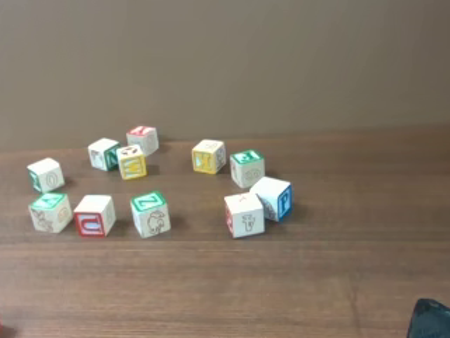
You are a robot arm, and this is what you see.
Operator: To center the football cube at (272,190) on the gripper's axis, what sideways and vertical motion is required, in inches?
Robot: Right by 3 in, then down by 6 in.
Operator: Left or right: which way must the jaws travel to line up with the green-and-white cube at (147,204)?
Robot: Left.
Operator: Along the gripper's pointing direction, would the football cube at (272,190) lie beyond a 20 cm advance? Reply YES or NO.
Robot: YES.
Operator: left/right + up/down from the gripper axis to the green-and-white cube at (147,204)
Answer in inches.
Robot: Left by 2 in, then down by 6 in.
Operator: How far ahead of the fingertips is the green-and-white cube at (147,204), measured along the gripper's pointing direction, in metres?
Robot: 0.31 m.
